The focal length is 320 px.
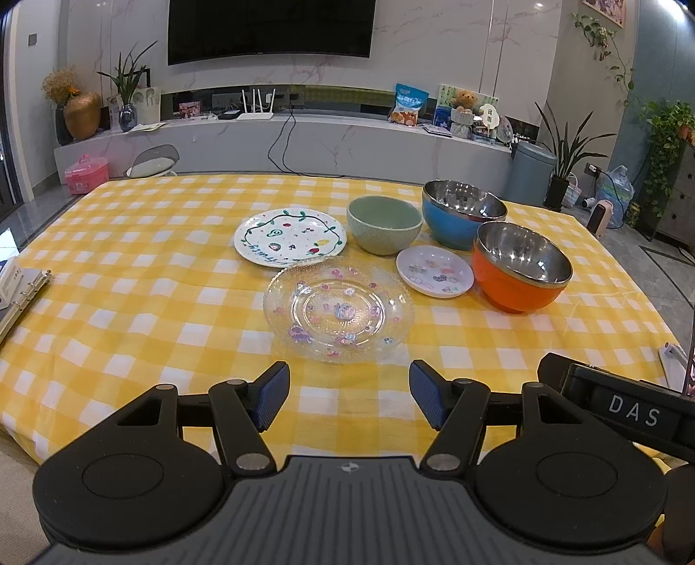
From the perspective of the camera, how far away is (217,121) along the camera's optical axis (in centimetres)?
154.0

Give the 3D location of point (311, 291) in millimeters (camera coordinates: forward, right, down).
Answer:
(352, -40, 1)

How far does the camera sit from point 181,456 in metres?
0.057

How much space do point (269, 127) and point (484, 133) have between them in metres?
1.250

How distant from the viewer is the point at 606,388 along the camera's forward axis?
101mm

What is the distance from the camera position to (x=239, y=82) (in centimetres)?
159.2

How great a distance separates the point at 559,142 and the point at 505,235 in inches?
73.76

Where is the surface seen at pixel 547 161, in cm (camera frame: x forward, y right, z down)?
(139.1, 105.7, -68.8)

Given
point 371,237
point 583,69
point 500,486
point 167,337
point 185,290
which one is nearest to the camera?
point 500,486

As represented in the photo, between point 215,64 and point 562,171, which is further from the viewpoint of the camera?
point 562,171

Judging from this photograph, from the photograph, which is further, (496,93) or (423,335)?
(496,93)

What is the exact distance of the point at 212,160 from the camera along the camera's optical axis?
1657mm

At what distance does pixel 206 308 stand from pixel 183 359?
0.228 feet

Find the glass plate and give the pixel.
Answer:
(338,308)

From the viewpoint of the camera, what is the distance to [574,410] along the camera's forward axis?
0.071 meters

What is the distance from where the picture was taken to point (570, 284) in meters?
0.417

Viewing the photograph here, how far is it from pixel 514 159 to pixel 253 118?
4.804ft

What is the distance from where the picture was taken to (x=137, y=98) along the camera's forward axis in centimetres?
150.7
